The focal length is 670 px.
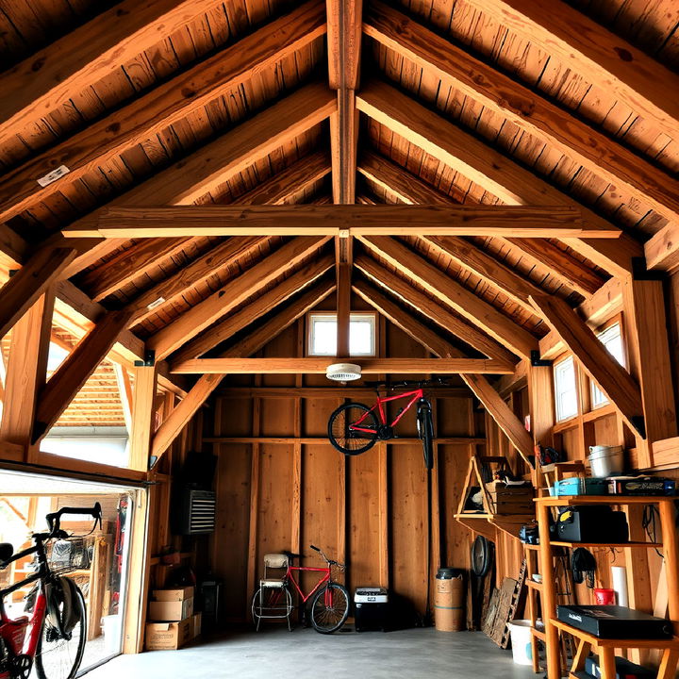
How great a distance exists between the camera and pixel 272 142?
5887 mm

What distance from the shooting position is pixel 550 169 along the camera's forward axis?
18.3 ft

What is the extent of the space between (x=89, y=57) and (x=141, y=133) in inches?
32.8

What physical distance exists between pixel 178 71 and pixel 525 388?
20.5 ft

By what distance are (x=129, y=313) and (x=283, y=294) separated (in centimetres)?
282

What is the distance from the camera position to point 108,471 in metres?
6.97

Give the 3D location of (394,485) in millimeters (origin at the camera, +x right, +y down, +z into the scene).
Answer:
(851, 2248, 10414)

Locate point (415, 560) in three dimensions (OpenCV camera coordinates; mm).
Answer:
(1139, 3318, 10125)

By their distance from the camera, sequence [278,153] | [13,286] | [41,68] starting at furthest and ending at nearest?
[278,153]
[13,286]
[41,68]

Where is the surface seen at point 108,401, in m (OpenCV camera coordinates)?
(-4.10, 1.10, 12.01)

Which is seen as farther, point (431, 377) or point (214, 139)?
point (431, 377)

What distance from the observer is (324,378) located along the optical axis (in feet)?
35.6

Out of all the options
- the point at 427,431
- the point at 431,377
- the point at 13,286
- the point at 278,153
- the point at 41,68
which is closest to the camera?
the point at 41,68

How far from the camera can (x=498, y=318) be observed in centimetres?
811

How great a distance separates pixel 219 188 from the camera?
682 centimetres

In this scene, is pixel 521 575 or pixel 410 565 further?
pixel 410 565

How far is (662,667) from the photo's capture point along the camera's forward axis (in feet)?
14.1

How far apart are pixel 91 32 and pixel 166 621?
666cm

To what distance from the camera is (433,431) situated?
10180 mm

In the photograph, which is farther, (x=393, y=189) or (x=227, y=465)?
(x=227, y=465)

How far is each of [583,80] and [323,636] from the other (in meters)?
7.37

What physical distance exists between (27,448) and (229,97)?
10.7 ft

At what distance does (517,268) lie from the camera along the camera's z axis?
281 inches
